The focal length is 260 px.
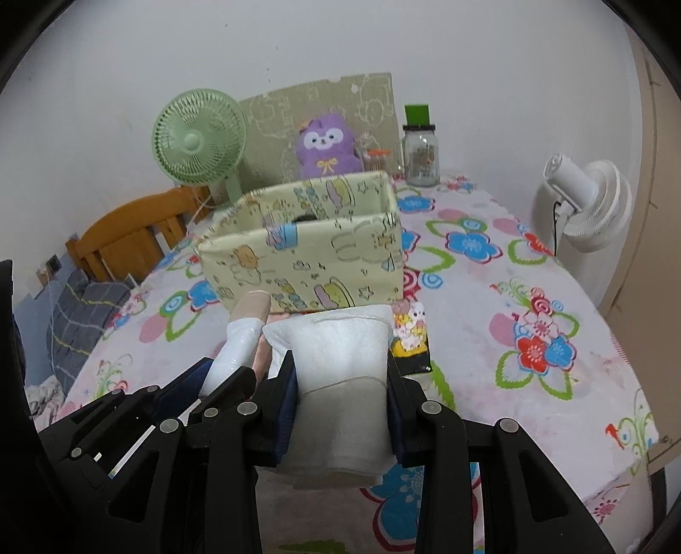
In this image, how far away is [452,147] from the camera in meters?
0.586

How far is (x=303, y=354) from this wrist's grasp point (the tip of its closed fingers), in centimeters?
2.8

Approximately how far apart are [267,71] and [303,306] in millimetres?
636

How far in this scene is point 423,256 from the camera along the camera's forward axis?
320 mm

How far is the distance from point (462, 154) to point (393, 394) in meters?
0.730

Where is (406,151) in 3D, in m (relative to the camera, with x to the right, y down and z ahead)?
(0.147, -0.303, 0.498)

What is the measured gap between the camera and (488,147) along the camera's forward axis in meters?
0.567

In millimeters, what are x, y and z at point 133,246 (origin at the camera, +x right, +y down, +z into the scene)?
(-796, -177, 778)

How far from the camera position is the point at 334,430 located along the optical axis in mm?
82

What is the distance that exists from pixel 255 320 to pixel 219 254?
0.313 ft

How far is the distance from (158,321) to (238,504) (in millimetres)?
363

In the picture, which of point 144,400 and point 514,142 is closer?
point 144,400

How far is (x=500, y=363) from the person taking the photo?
0.605ft

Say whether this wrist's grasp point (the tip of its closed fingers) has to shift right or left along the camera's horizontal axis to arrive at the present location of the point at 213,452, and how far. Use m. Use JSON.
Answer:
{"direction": "left", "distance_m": 0.034}

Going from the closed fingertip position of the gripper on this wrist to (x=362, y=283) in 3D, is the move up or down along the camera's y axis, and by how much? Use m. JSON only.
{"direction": "up", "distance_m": 0.044}

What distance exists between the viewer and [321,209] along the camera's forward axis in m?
0.346

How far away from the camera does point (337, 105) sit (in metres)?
0.545

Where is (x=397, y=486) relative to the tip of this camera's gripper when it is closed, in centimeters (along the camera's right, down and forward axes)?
(3.7, 8.8, 0.3)

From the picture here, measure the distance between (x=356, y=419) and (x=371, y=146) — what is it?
68.1 cm

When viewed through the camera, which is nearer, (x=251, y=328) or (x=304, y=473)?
(x=304, y=473)

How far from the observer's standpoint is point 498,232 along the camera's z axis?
0.339 metres

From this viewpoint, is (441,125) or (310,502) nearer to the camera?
(310,502)

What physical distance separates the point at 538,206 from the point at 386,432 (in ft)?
3.022

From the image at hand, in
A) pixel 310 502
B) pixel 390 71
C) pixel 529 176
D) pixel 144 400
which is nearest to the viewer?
pixel 144 400

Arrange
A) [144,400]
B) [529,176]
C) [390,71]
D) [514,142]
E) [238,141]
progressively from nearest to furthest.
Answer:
[144,400], [238,141], [390,71], [514,142], [529,176]

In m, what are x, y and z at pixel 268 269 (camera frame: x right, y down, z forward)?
(-0.064, -0.021, 0.236)

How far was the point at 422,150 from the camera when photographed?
1.574ft
